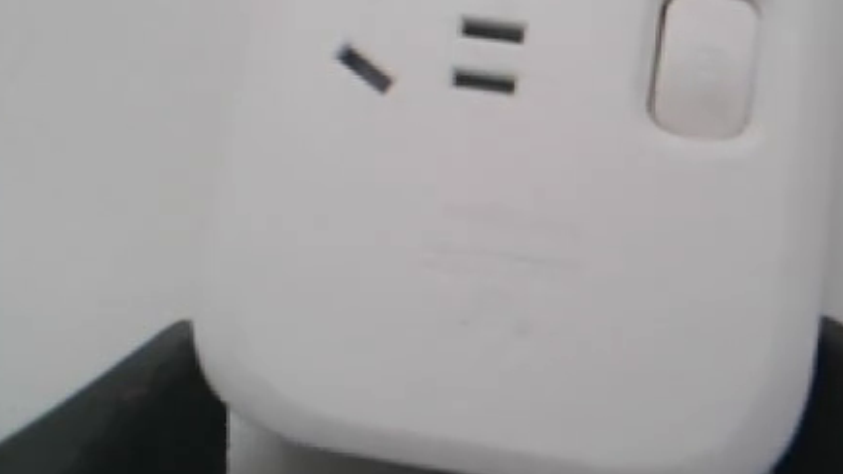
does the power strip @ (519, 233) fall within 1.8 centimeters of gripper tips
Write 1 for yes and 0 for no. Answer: 0
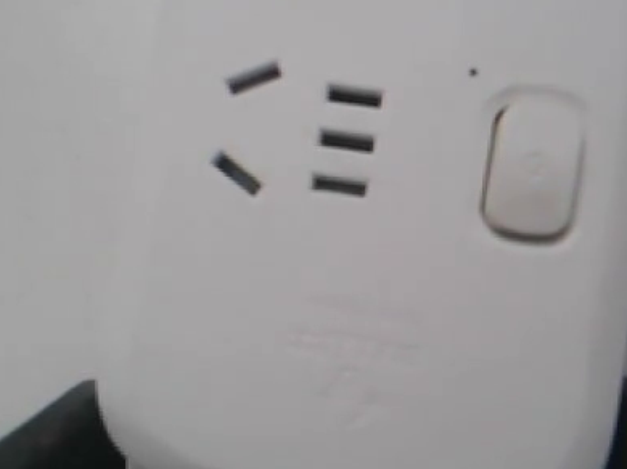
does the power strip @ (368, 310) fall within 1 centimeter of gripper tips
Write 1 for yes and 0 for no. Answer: 0
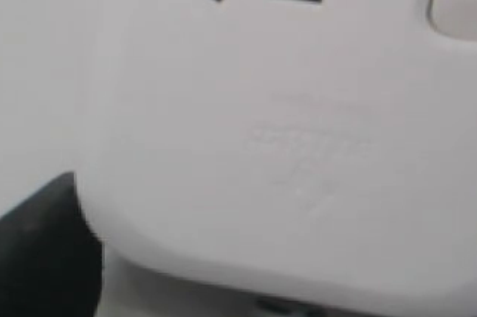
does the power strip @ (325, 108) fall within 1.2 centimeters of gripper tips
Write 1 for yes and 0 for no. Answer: 0
